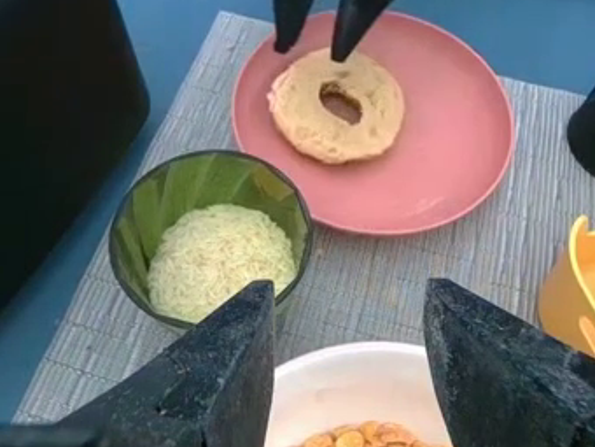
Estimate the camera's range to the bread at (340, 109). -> Depth: 41.9 centimeters.
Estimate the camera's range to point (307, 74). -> Depth: 41.6 centimeters.
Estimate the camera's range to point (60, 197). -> Depth: 33.8 centimeters.
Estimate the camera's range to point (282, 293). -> Depth: 25.8 centimeters.
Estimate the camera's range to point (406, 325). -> Depth: 35.8 centimeters.
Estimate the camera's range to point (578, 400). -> Depth: 6.2 centimeters.
